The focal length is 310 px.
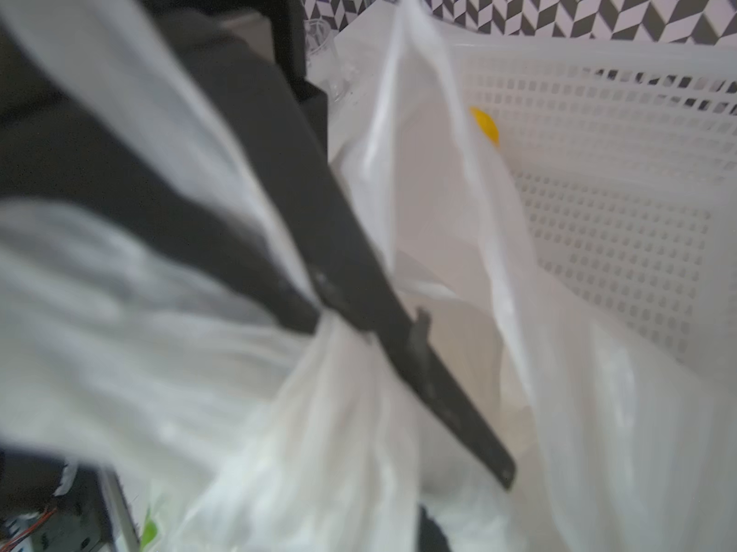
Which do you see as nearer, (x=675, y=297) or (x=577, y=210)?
(x=675, y=297)

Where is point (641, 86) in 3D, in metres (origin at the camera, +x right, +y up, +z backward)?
(0.227, 0.147, -0.255)

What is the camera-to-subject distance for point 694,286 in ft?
0.852

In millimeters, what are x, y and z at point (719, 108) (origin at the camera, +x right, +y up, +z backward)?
(285, 128, -246)

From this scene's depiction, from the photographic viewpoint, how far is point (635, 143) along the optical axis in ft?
0.925

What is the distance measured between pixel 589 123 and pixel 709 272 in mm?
161

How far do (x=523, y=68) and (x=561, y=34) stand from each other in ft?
0.561

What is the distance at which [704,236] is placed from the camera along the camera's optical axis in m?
0.273

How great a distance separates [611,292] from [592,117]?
15.4 cm

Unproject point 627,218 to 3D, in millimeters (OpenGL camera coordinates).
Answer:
(255, 53, -298)

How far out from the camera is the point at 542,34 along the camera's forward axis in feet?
1.328

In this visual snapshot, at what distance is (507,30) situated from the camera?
437mm

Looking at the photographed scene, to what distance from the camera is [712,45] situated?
29.3 cm

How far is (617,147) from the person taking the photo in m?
0.292

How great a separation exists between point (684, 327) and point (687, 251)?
2.76 inches

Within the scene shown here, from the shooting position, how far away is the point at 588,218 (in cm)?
30.7

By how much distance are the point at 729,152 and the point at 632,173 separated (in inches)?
2.51

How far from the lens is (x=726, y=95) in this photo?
0.756 feet

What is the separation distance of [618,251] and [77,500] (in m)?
0.570

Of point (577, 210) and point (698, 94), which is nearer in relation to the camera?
point (698, 94)
